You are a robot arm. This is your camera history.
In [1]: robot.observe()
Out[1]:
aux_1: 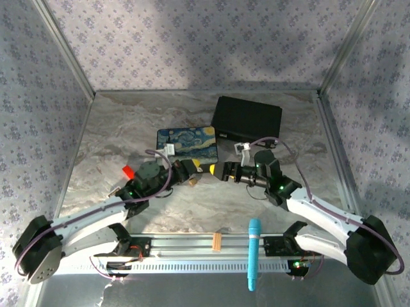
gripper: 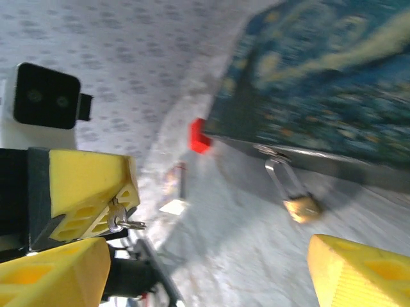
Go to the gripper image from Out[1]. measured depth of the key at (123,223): 14 centimeters
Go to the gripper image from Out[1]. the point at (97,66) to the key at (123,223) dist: 61 centimeters
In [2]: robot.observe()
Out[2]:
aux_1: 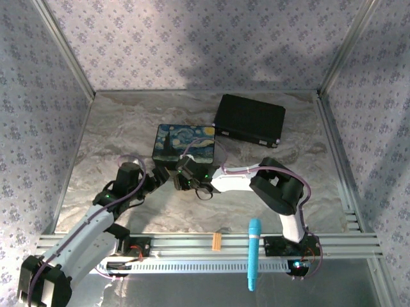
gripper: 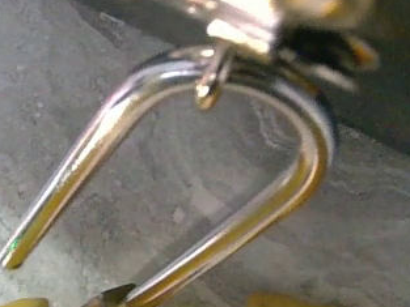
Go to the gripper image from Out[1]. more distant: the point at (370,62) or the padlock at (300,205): the padlock at (300,205)
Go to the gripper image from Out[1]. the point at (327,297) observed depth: 8 centimeters
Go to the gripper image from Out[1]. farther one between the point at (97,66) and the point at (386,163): the point at (97,66)
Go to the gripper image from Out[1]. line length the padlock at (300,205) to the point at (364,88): 13 centimeters
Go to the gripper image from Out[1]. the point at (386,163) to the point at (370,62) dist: 8 centimeters
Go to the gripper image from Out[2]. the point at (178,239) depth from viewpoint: 10 centimeters
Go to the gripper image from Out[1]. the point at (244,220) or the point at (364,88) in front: the point at (364,88)
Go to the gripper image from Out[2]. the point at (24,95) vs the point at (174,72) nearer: the point at (174,72)
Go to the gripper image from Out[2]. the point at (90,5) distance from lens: 11 centimeters
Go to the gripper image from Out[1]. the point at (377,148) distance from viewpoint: 15 centimeters
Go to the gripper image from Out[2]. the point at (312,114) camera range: 6 centimeters
